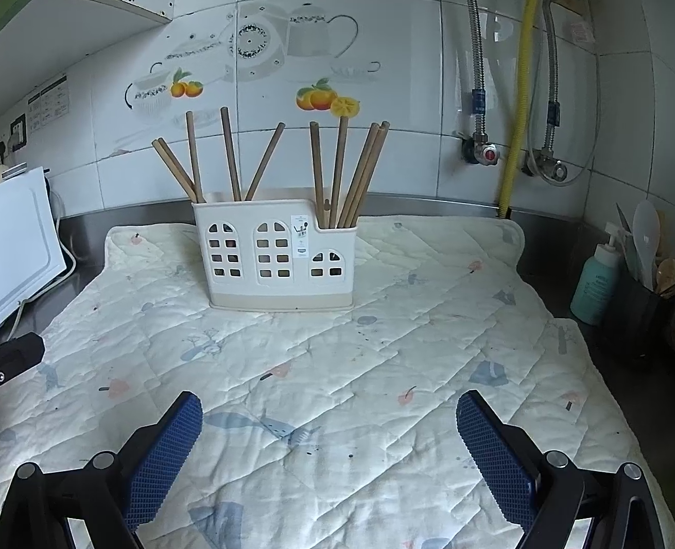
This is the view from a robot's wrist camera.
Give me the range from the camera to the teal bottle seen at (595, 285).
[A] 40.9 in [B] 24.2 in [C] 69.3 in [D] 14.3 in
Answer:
D
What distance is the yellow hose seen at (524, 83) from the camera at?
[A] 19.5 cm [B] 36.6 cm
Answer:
B
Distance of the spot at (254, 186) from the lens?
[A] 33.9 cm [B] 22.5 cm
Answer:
A
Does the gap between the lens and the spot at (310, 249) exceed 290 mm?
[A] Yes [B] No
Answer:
A
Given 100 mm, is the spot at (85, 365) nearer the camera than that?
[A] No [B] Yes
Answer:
A
